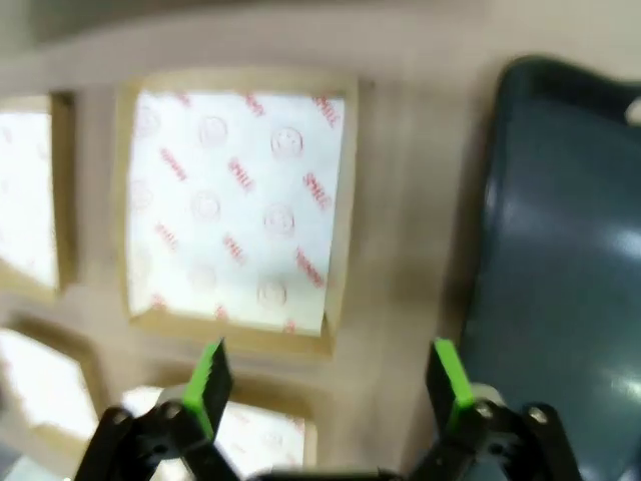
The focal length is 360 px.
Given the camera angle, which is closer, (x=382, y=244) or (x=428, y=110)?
(x=428, y=110)

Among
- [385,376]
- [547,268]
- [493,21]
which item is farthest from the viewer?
[385,376]

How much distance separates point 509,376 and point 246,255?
19.0 centimetres

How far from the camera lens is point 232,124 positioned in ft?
0.65

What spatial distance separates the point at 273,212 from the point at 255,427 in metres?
0.16

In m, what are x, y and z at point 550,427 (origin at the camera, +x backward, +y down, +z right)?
(-0.079, 0.051, 0.065)

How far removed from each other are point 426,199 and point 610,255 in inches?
5.30

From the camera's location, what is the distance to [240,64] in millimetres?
187

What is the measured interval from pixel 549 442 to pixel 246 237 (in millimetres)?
184

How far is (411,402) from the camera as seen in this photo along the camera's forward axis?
0.754 ft

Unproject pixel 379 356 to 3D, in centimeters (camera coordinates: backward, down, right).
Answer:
(-22.3, 6.9, 3.6)

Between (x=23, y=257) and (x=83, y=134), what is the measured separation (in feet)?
0.43

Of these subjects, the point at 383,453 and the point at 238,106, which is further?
the point at 383,453

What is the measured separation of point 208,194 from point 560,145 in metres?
0.21

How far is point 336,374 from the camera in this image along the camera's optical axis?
230 millimetres

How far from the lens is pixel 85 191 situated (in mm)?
217

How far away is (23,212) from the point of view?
0.23 meters

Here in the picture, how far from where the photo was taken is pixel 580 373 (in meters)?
0.21

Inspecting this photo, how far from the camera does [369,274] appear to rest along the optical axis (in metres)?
0.21

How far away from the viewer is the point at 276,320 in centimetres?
22.4

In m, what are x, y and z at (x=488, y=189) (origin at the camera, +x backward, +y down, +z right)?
(-0.163, -0.028, 0.081)

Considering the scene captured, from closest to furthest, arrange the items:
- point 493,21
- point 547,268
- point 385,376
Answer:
1. point 493,21
2. point 547,268
3. point 385,376

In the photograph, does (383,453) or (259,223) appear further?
(383,453)
